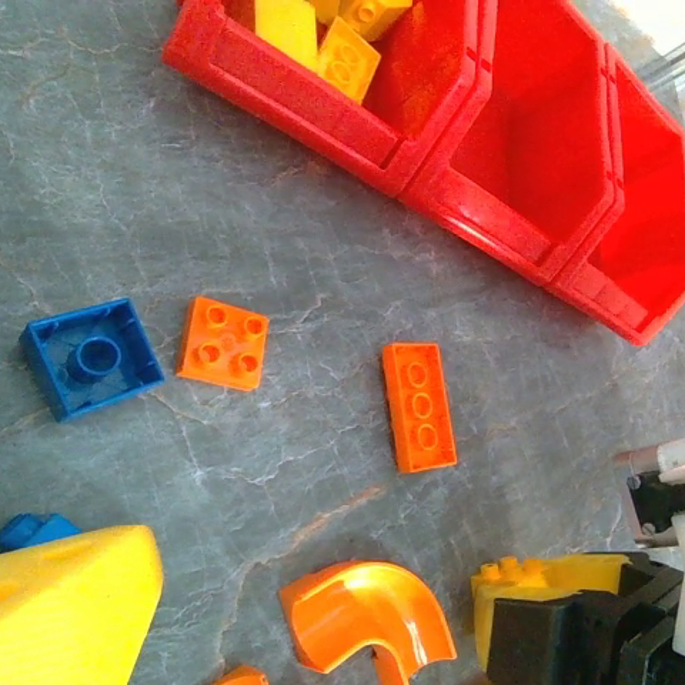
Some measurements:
If the orange brick seen at column 415, row 381 is struck on the side facing away from the blue brick seen at column 92, row 360, which way does it get knocked from the camera's view, left or right? left
If an editor dragged the two together until they overlapped, respecting occlusion by depth, which of the orange brick seen at column 415, row 381 or the blue brick seen at column 92, row 360 would get covered? the orange brick
If we want the blue brick seen at column 92, row 360 and the orange brick seen at column 415, row 381 less likely to touch, which way should the orange brick seen at column 415, row 381 be nudged sideways in the picture, left or right? right
If a depth map placed the orange brick seen at column 415, row 381 at the distance where the blue brick seen at column 92, row 360 really is, would the mapped distance for the orange brick seen at column 415, row 381 be too high or too low? too low
